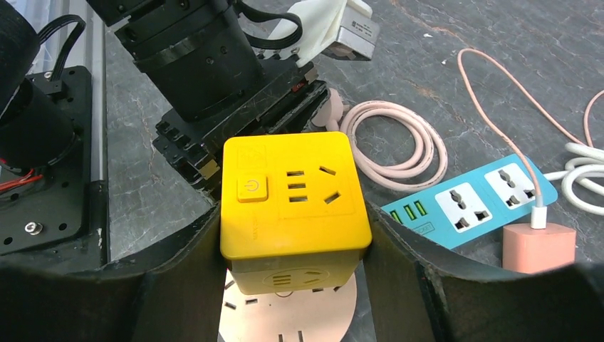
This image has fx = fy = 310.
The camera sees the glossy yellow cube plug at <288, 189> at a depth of 126 mm.
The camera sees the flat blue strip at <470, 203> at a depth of 241 mm.
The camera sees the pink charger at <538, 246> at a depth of 217 mm.
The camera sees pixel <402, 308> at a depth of 86 mm.
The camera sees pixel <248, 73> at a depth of 166 mm.
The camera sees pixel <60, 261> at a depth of 244 mm.
